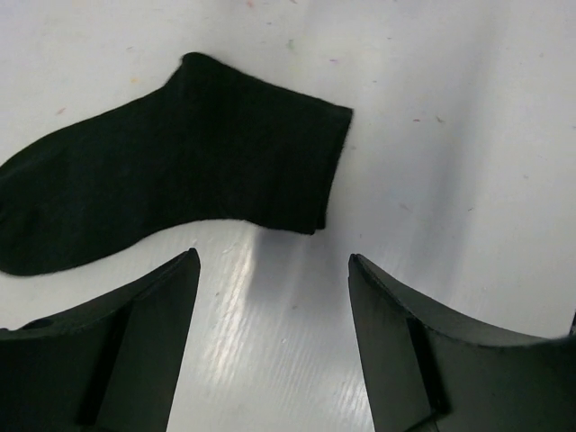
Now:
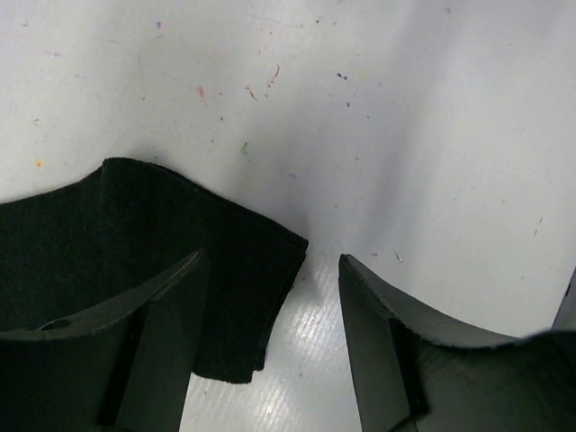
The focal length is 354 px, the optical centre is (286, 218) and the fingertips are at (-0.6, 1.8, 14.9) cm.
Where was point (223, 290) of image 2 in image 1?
[283, 157]
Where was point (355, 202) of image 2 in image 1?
[393, 76]
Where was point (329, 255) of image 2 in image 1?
[373, 123]
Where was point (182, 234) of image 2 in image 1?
[246, 115]
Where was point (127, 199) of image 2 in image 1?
[201, 85]
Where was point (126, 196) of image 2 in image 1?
[200, 83]
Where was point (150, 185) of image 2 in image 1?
[219, 76]
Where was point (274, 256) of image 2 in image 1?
[324, 124]
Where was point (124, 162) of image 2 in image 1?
[198, 56]
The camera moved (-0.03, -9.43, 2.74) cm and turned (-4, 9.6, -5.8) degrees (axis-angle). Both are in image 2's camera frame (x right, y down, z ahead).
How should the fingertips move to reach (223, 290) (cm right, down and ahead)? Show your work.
In image 1: (283, 157)
Lens distortion: small
With the camera's turn undone = (283, 157) rotated by (4, -9.6, 5.8) degrees = (230, 127)
Disparity in y = 127 - 290 = -163 px
Pixels from centre = 127 - 218 = -91 px
Depth = (focal length * move down - pixels from centre * move ahead) / disparity = (354 * (-9.43) - (-91) * 2.74) / (-163) = (-3338.22 - (-249.34)) / (-163) = -3088.88 / (-163) = 19.0 cm
Right of the camera = (x - centre x) * depth / focal length = (223 - 286) * 19.0 / 354 = -3.4 cm
Down from the camera = (y - centre y) * depth / focal length = (290 - 218) * 19.0 / 354 = 3.9 cm
From the fingertips = (right, down, depth) - fingertips = (-3.4, 3.9, 19.0) - (-0.6, 1.8, 14.9) = (-2.8, 2.1, 4.1) cm
Would the fingertips close on that exact spot? no
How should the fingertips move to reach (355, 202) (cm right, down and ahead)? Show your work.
In image 1: (393, 76)
Lens distortion: small
With the camera's turn undone = (393, 76) rotated by (4, -9.6, 5.8) degrees = (348, 61)
Disparity in y = 61 - 202 = -141 px
Pixels from centre = 61 - 218 = -157 px
Depth = (focal length * move down - pixels from centre * move ahead) / disparity = (354 * (-9.43) - (-157) * 2.74) / (-141) = (-3338.22 - (-430.18)) / (-141) = -2908.04 / (-141) = 20.6 cm
Right of the camera = (x - centre x) * depth / focal length = (355 - 286) * 20.6 / 354 = 4.0 cm
Down from the camera = (y - centre y) * depth / focal length = (202 - 218) * 20.6 / 354 = -0.9 cm
From the fingertips = (right, down, depth) - fingertips = (4.0, -0.9, 20.6) - (-0.6, 1.8, 14.9) = (4.6, -2.7, 5.7) cm
Would the fingertips close on that exact spot? no
